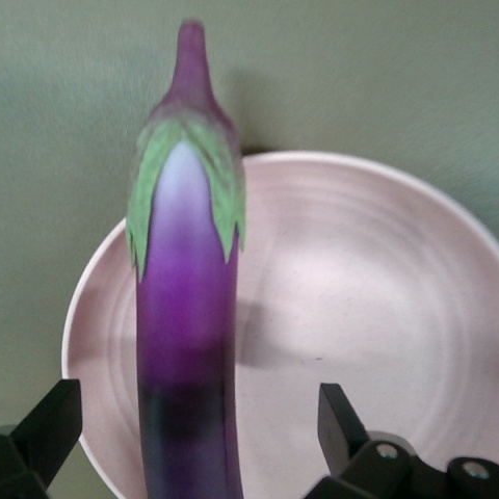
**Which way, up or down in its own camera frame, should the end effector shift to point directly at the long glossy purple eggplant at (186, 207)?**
up

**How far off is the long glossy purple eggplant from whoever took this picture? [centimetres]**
roughly 11.6 centimeters

